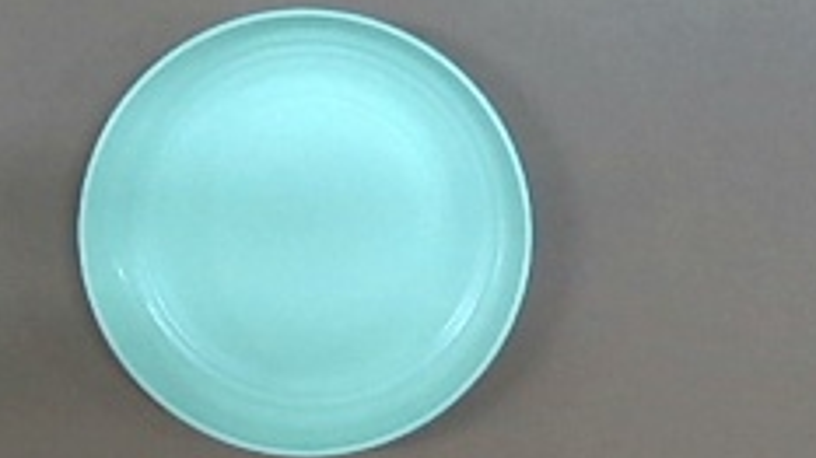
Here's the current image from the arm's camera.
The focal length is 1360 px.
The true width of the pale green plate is 8 inches.
